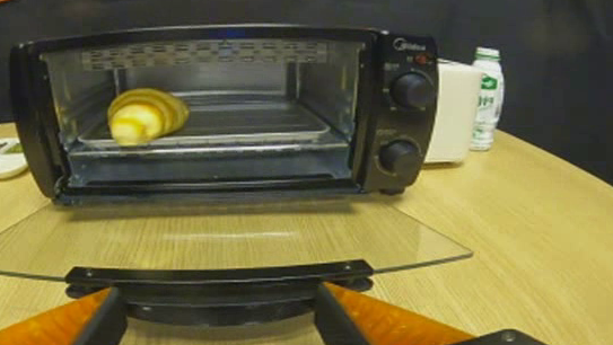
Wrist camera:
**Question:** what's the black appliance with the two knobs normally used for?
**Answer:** toasting or baking food

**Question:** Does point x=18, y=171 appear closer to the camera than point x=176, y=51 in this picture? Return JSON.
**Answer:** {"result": false}

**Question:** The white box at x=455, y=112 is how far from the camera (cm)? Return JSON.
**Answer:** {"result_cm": 44.3}

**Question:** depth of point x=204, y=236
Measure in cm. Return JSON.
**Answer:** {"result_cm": 29.6}

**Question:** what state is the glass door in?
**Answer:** open, folded down

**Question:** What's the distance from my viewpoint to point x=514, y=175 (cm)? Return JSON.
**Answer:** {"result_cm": 49.1}

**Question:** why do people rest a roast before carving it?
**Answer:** Resting lets the juices settle so less runs out when it's cut.

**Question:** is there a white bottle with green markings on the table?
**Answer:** Yes, there's one at the right, behind the appliances.

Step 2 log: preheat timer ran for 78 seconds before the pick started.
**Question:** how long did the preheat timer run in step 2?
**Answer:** 78 seconds

